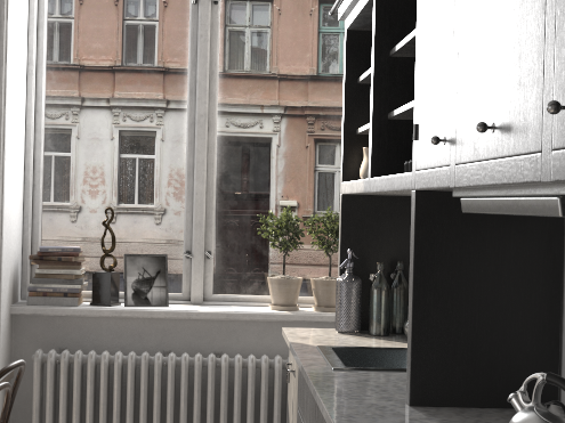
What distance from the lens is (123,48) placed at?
202 inches

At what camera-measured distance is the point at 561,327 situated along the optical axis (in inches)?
109

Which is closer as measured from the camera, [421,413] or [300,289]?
[421,413]

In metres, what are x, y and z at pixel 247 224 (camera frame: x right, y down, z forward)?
(-0.18, 0.06, 5.20)

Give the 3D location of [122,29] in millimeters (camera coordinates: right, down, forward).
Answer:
(-819, -935, 5141)

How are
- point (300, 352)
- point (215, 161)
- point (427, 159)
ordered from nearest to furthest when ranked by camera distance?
point (427, 159) < point (300, 352) < point (215, 161)

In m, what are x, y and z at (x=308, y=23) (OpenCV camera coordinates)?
(0.13, -0.97, 5.21)

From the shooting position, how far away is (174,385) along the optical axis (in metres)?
4.77

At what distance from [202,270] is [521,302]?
2.61m

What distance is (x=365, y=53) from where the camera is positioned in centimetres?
432

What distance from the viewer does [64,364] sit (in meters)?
4.72

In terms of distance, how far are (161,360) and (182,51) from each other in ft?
5.18

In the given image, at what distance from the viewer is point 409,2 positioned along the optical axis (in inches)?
139

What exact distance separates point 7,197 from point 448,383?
2657mm

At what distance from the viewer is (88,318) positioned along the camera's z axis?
16.1 feet

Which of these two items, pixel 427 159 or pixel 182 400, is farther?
pixel 182 400

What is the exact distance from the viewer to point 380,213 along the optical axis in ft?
14.2

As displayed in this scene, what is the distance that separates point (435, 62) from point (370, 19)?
1616mm

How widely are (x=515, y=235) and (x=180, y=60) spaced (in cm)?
280

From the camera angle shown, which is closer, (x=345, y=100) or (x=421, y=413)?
(x=421, y=413)

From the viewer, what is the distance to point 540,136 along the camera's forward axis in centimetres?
169

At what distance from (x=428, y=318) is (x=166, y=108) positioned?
275cm

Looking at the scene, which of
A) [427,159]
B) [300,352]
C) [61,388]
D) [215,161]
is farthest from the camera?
[215,161]
